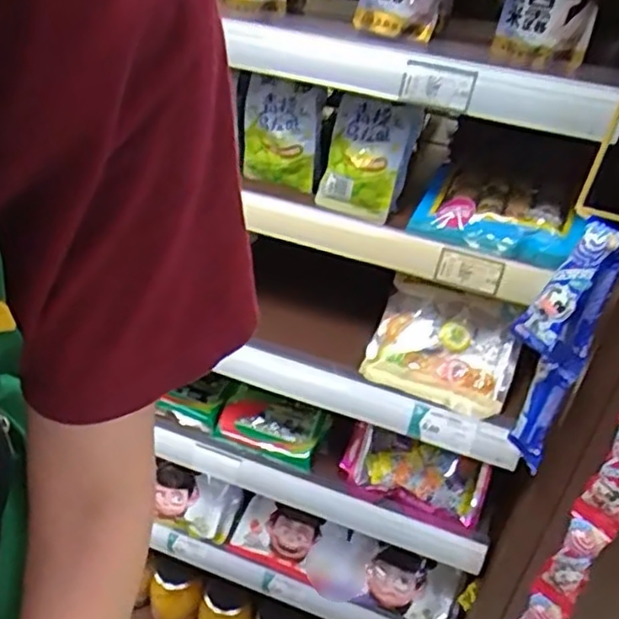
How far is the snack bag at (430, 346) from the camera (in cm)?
76.9
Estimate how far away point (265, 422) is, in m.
0.91
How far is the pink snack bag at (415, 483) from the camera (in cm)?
87.5
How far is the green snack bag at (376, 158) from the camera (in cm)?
71.8
